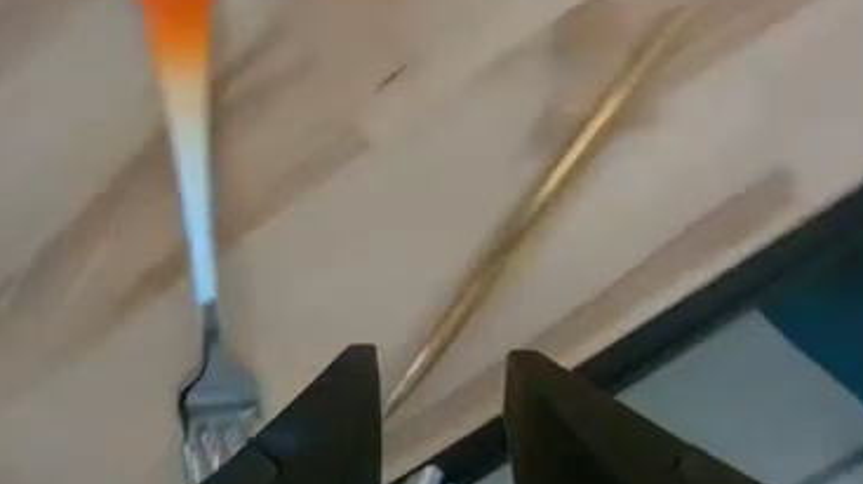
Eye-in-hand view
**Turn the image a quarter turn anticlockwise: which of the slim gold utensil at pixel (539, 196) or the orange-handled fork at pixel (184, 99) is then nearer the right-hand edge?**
The slim gold utensil.

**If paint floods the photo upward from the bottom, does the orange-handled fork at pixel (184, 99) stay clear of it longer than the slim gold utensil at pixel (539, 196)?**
Yes.

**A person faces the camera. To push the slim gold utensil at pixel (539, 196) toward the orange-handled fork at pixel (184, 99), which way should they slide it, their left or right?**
Right.

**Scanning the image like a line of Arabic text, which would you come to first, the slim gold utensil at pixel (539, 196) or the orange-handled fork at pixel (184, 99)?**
The slim gold utensil.

